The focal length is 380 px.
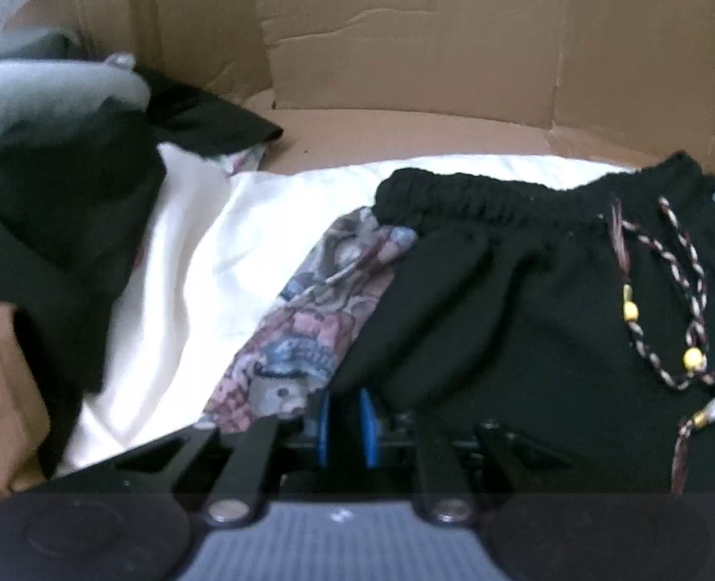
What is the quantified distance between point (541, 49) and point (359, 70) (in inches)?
7.27

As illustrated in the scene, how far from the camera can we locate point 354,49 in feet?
1.050

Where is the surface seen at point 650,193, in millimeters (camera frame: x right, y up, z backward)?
(196, 67, -190)

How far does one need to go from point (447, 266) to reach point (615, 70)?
1.037ft

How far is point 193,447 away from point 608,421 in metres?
0.152

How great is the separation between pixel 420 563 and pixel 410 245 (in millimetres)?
151

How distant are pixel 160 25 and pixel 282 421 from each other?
0.418 meters

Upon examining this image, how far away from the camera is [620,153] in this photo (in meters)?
0.310

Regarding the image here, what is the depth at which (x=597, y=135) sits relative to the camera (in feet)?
1.062

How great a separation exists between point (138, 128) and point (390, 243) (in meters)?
0.155

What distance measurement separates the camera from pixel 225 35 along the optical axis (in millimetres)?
313

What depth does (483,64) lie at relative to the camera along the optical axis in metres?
0.306

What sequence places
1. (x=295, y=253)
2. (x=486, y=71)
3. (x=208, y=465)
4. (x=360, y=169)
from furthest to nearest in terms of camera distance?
(x=486, y=71) > (x=360, y=169) > (x=295, y=253) > (x=208, y=465)

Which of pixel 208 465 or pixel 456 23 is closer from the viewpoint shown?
pixel 208 465

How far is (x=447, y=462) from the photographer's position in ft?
0.240

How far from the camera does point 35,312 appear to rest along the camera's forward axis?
0.421ft

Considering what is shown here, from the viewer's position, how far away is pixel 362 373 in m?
0.140

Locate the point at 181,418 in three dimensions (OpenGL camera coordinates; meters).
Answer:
(-0.080, -0.058, -0.152)

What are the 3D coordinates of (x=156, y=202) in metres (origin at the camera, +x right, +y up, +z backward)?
(-0.116, 0.052, -0.193)

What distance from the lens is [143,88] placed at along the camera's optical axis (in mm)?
265

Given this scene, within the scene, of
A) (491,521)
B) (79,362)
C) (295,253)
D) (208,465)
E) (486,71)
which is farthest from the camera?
(486,71)

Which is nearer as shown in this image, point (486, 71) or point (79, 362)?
point (79, 362)

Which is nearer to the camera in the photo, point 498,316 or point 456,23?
point 498,316
